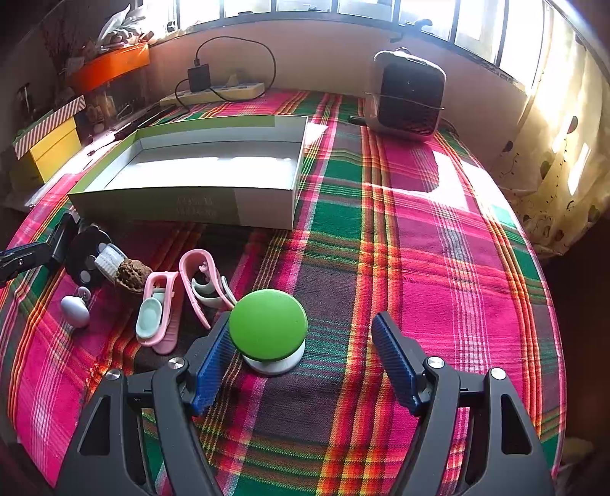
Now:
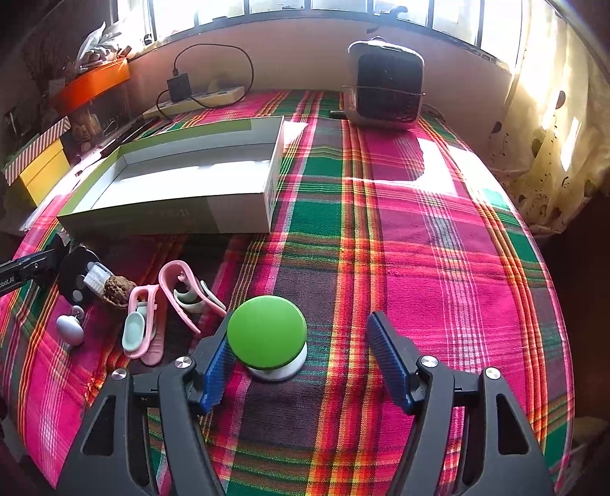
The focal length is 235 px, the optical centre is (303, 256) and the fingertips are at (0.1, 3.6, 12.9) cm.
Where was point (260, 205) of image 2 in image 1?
[287, 201]
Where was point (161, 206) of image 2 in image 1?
[178, 193]
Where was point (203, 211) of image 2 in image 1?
[224, 202]
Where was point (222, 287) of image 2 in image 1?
[242, 280]
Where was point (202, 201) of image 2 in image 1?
[225, 192]
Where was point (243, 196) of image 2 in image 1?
[269, 191]
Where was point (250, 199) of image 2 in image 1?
[276, 195]
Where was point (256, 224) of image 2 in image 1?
[279, 221]
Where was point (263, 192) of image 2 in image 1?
[292, 189]
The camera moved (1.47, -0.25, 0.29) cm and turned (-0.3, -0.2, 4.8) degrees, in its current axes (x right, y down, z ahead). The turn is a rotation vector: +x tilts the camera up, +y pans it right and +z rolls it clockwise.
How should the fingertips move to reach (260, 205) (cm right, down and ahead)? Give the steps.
Same point in image 1: (287, 201)
Lens distortion: small
Without the rotation = (287, 201) rotated by (0.3, 0.2, -4.8) degrees = (283, 201)
Shift in x = 283 - 260 = 23 px
Pixels from centre = 283 - 303 = -20 px
Depth = (focal length · move right - pixels from centre · move ahead) / shift = (235 · 1.47 - (-20) · 0.29) / 23 = (345.45 - (-5.8)) / 23 = 351.25 / 23 = 15.3 cm
Right of the camera = (x - centre x) · depth / focal length = (260 - 303) · 15.3 / 235 = -2.8 cm
Down from the camera = (y - centre y) · depth / focal length = (205 - 256) · 15.3 / 235 = -3.3 cm
From the fingertips = (right, down, depth) - fingertips = (-2.8, -3.3, 15.3) - (0.1, 3.6, 12.9) = (-2.9, -6.9, 2.4) cm
Would closing now pinch that exact spot? no
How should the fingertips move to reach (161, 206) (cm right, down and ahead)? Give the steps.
Same point in image 1: (178, 193)
Lens distortion: too large to triangulate
Depth by eye ≈ 14.4 cm
Right of the camera ≈ -10.2 cm
Down from the camera ≈ -3.5 cm
From the fingertips = (right, down, depth) - fingertips = (-10.2, -3.5, 14.4) - (0.1, 3.6, 12.9) = (-10.3, -7.1, 1.5) cm
Would closing now pinch that exact spot? no
